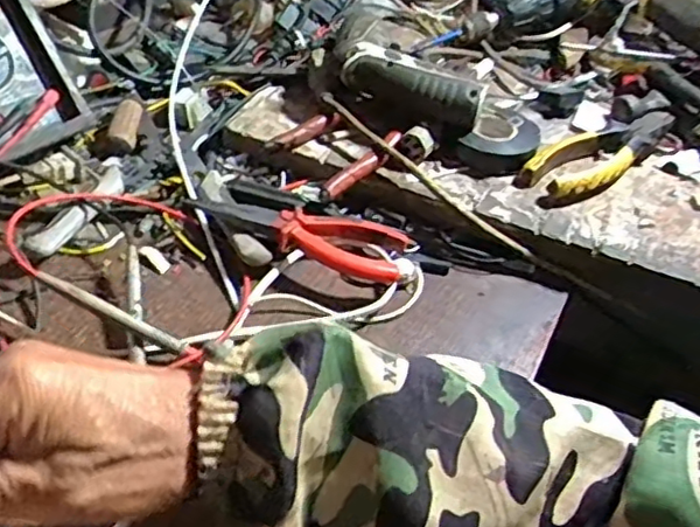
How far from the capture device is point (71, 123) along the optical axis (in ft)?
1.826

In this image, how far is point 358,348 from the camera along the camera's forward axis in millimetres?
317

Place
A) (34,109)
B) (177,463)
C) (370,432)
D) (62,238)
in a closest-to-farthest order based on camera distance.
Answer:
1. (177,463)
2. (370,432)
3. (62,238)
4. (34,109)

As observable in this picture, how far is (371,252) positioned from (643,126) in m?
0.270

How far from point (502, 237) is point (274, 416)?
292 mm

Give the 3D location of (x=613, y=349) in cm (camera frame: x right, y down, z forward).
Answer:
(19.2, 6.3, 53.6)

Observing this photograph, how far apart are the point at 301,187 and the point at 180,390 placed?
11.41 inches

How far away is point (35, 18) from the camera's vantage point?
1.789ft

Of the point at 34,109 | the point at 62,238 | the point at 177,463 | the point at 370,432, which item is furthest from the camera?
the point at 34,109

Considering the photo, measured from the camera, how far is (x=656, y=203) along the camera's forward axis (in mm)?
561

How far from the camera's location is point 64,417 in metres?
0.260

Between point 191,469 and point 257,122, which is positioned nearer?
point 191,469

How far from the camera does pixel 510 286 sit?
0.527 meters

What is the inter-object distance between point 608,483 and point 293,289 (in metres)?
0.235

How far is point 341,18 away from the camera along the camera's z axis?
29.11 inches

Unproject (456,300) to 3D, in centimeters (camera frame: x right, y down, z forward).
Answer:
(7.4, 2.6, 50.9)

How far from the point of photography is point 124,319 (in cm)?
42.5

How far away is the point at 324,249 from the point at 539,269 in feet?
0.526

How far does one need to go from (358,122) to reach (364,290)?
0.485 feet

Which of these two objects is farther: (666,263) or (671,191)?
(671,191)

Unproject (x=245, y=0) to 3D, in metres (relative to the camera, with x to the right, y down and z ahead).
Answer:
(-0.107, -0.268, 0.748)

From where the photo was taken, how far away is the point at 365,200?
0.555 m
